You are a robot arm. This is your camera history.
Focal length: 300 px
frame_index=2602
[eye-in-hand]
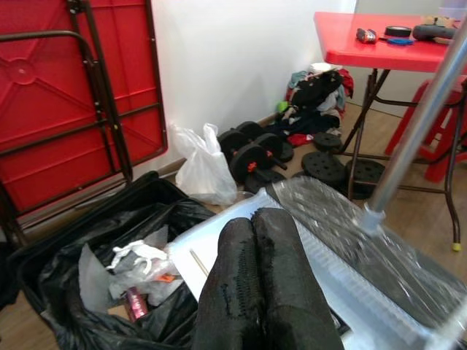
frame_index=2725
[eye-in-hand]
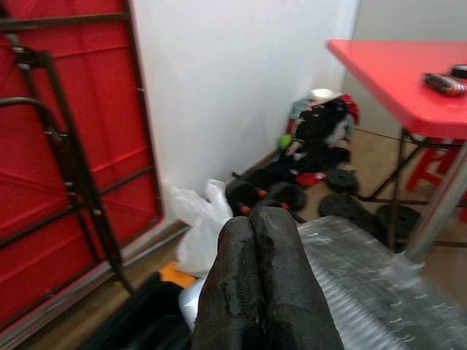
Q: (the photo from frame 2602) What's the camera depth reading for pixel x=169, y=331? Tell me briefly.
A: 0.703m.
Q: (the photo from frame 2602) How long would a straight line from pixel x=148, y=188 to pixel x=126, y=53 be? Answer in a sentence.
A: I'd say 0.469m.
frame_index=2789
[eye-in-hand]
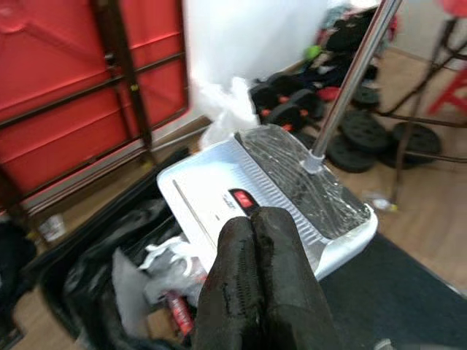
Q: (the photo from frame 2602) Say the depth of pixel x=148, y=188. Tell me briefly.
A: Estimated at 0.949m.
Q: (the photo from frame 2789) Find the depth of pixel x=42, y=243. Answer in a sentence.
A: I'd estimate 0.802m.
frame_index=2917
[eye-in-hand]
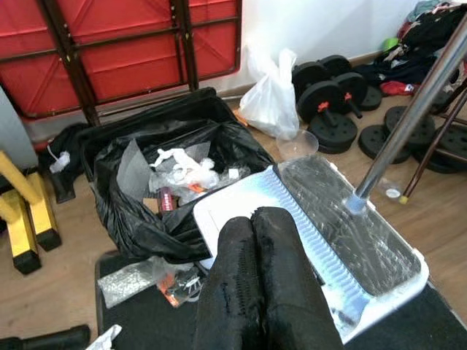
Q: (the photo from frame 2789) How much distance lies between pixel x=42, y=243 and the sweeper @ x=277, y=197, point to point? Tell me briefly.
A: Somewhere around 0.709m.
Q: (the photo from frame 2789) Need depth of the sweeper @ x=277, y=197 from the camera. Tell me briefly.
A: Depth: 0.438m.
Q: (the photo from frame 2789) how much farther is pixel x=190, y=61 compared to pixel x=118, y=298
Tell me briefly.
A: 0.535m.
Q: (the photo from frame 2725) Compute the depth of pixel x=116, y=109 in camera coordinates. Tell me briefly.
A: Estimated at 0.768m.
